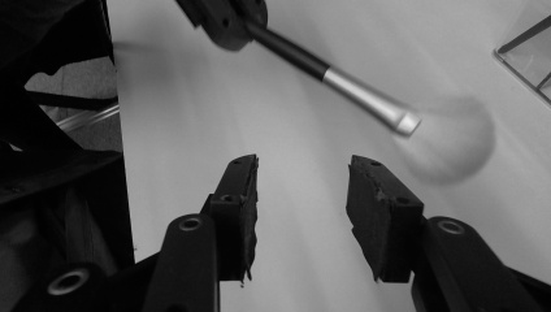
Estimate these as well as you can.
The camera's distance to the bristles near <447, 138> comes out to 7.9 cm.
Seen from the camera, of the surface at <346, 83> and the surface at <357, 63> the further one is the surface at <357, 63>.
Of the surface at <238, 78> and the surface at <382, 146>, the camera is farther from the surface at <238, 78>.
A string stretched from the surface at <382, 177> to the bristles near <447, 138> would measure 2.1 cm.
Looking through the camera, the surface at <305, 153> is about 21.2 cm away.
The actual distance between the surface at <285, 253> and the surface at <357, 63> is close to 16.2 cm.
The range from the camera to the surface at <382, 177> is 8.5 cm.
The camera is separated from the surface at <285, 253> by 18.6 cm.
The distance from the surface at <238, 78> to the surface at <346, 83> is 18.3 cm.
